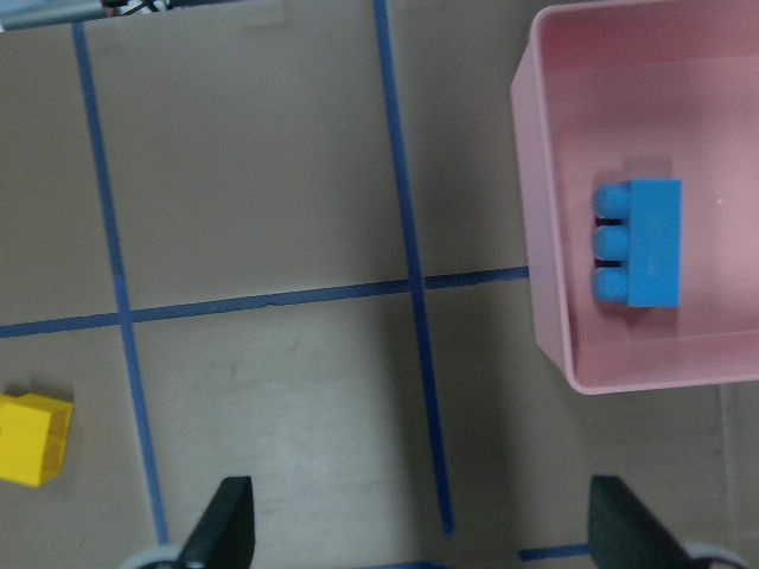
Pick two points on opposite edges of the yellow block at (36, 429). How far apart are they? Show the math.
Actual span ≈ 7.4 cm
Opposite edges: (36, 395), (36, 486)
Span in the image = 486 − 395 = 91 px
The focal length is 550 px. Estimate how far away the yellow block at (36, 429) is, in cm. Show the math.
Depth = focal length × actual span / span in the image = 550 × 7.4 / 91 = 44.7 cm
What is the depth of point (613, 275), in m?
0.424
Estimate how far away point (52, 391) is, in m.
0.467
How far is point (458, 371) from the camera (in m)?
0.466
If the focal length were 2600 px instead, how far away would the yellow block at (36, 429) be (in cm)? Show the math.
Depth = focal length × actual span / span in the image = 2600 × 7.4 / 91 = 211.4 cm
